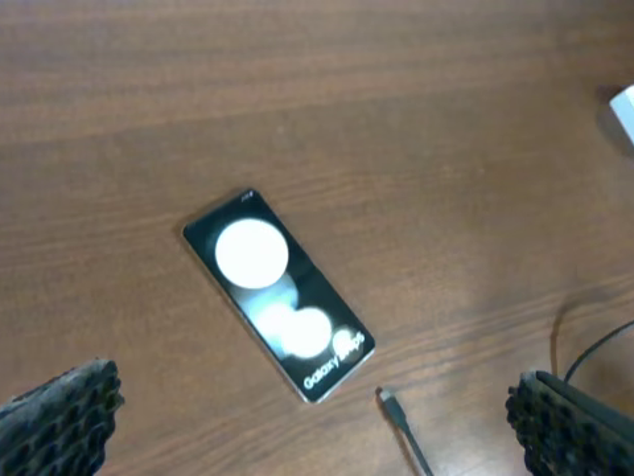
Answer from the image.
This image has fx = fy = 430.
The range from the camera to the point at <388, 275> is 36.8 centimetres.
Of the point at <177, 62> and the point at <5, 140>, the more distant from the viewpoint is the point at <177, 62>.
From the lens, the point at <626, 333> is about 40.7 centimetres away.
